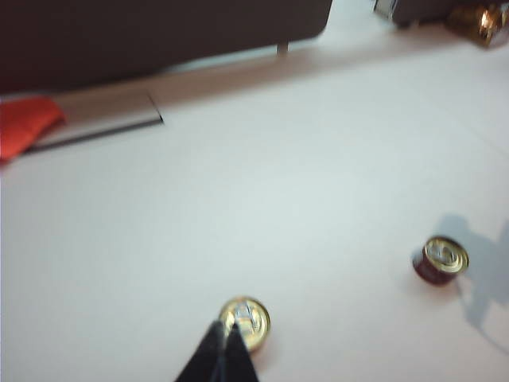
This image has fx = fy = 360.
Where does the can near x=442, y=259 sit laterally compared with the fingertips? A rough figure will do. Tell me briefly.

It comes to 0.23 m right.

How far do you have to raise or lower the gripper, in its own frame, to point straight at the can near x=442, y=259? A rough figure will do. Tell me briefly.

Move the gripper 0.21 m down.

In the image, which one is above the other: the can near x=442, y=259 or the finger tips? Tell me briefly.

In the image, the can near x=442, y=259 is above the finger tips.

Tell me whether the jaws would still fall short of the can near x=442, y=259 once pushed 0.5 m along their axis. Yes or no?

No.

